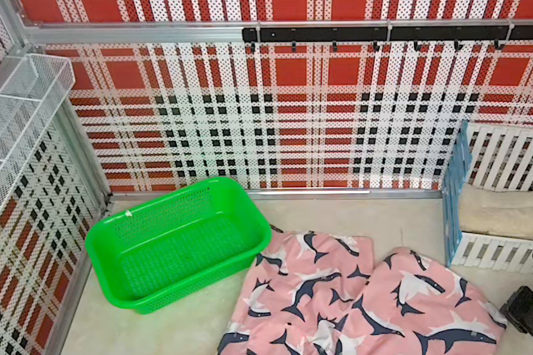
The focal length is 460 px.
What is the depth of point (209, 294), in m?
1.04
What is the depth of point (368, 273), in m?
1.04
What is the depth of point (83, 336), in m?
0.98
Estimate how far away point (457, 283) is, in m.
1.03
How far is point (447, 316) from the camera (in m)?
1.00
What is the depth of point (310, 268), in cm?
109.1
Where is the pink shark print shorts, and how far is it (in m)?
(315, 328), 0.967 m
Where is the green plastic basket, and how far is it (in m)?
(158, 254), 1.110 m
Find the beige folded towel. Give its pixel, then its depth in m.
(483, 209), 1.142 m
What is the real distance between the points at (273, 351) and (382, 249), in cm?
36.4
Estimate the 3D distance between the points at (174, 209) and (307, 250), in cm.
33.9
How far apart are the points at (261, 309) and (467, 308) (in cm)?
44.4
